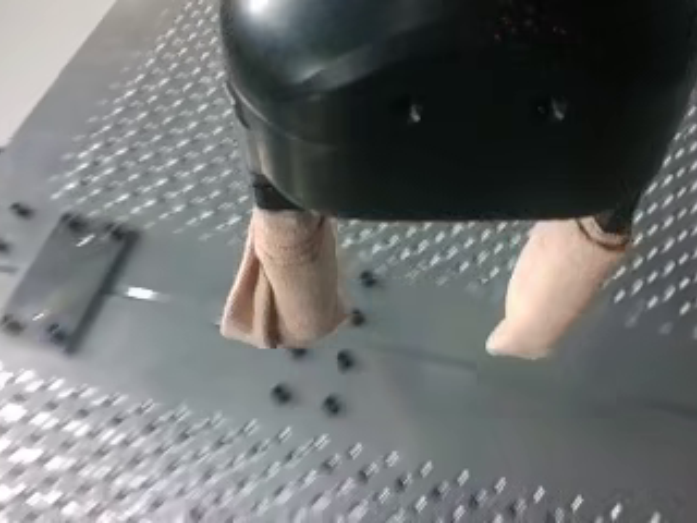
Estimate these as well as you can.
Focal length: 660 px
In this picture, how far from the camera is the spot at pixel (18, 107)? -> Approximately 56.3cm.
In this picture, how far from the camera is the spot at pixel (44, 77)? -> Approximately 58.3cm.
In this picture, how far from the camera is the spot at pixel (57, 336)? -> Approximately 40.4cm.
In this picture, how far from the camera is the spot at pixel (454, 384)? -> Approximately 38.0cm.
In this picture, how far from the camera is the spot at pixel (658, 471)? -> Approximately 34.5cm.
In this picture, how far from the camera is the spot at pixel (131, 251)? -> Approximately 44.4cm.
